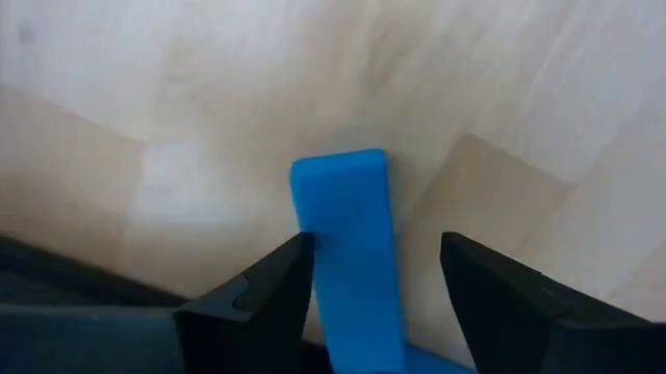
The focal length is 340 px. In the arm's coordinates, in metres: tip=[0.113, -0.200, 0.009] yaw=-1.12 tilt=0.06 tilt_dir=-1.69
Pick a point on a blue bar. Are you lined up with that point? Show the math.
Blue bar: pixel (349, 249)
Spot straight below the gripper: (366, 244)
Error right in the image ≈ -0.006 m
Error up in the image ≈ -0.001 m
Image right, in the arm's axes = (cos(yaw), sin(yaw)) = (cos(-1.12), sin(-1.12)) = (0.436, -0.900)
Image up, in the arm's axes = (-sin(yaw), cos(yaw)) = (0.900, 0.436)
Move = error right × image right + error up × image up = -0.006 × (0.436, -0.900) + (-0.001) × (0.900, 0.436) = (-0.004, 0.005) m
Target = tip + move = (0.113, -0.200) + (-0.004, 0.005) = (0.109, -0.195) m
Length of the move = √((-0.004)² + 0.005²) = 0.006 m
Lined up (within 0.02 m)? 0.006 < 0.02, so yes
